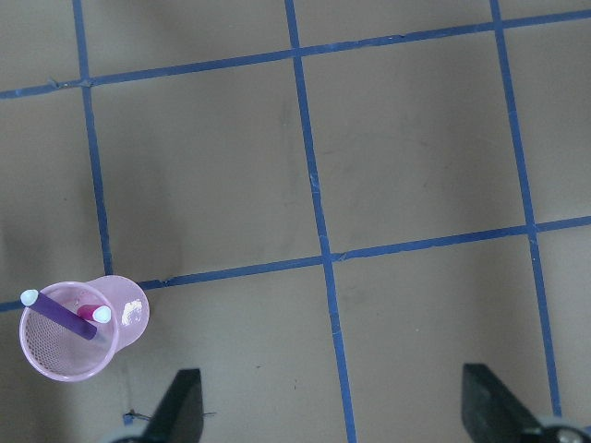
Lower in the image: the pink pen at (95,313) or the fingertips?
In the image, the fingertips appear lower than the pink pen at (95,313).
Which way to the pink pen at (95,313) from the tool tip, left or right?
Left, judging by the image.
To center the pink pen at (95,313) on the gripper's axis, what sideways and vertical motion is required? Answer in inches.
Move 7.4 inches left and 1.8 inches down.
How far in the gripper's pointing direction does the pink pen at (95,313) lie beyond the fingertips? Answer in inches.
The pink pen at (95,313) is 8.1 inches ahead.
